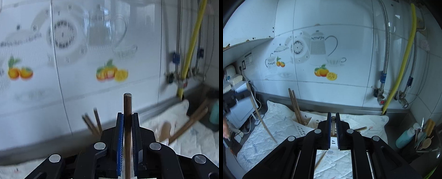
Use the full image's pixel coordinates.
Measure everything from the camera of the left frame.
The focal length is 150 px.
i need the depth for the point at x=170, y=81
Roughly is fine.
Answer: 20 inches
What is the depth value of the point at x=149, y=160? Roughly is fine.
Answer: 3 inches
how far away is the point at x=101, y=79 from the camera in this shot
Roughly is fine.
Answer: 16 inches
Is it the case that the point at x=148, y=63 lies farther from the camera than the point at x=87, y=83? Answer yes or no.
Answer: Yes
